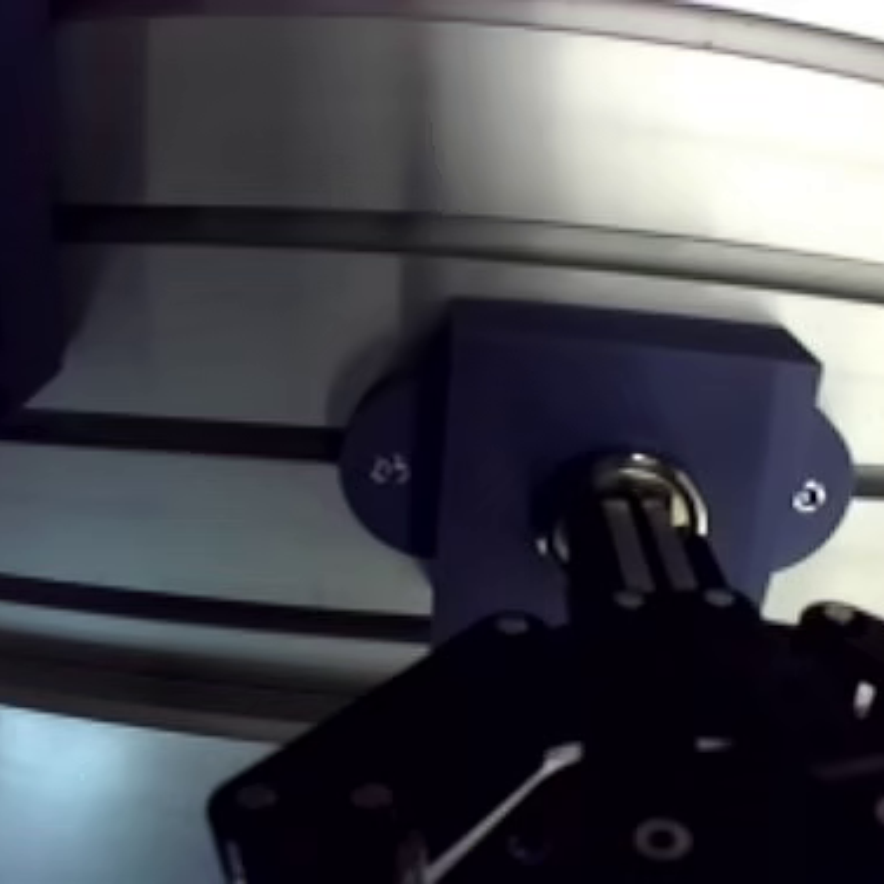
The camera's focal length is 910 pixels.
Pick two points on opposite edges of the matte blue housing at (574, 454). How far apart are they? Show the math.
Real size ≈ 11.1 cm
Edge pixels: (342, 484), (832, 422)
Apparent size = sqrt((832 - 342)^2 + (484 - 422)^2) = 494 px
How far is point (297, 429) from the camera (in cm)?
20.8
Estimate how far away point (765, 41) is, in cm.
17.0
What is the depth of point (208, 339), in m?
0.194
